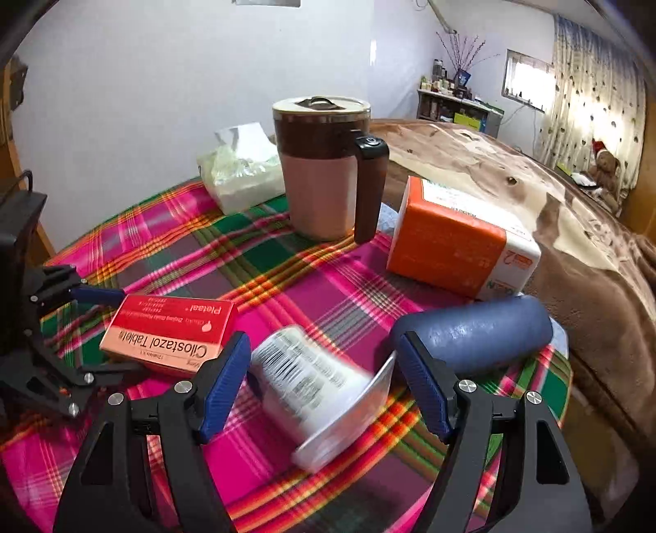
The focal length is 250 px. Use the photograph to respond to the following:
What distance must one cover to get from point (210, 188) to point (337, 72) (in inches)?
59.89

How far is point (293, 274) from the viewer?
0.727ft

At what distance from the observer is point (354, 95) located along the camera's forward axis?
55.89 inches

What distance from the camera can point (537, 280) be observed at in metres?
0.301

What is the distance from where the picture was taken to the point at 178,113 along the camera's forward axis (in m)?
0.880

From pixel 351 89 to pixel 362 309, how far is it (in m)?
1.737

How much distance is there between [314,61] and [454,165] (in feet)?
3.620

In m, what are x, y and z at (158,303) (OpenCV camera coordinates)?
(-0.120, 0.023, 0.159)

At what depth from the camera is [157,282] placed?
209 millimetres

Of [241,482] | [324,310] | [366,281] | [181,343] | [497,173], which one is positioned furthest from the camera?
[497,173]

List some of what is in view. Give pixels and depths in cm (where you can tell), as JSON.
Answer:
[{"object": "white yogurt cup", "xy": [316, 390]}, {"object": "plaid table", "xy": [172, 242], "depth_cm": 25.1}, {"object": "brown lidded mug", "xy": [324, 172], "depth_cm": 19.7}, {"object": "dark blue case", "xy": [480, 332], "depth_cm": 16.0}, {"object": "tissue pack", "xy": [242, 176], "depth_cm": 28.2}, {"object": "brown blanket", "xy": [574, 213]}]

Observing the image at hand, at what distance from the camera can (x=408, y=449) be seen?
0.122 m

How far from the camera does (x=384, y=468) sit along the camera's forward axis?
11.4 cm

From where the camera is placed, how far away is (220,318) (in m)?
0.153

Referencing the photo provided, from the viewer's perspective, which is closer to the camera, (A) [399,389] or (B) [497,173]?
(A) [399,389]

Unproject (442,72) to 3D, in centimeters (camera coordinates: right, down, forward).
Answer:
(114.4, -188.5, 161.8)

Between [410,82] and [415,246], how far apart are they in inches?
87.77

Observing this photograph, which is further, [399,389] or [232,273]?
[232,273]
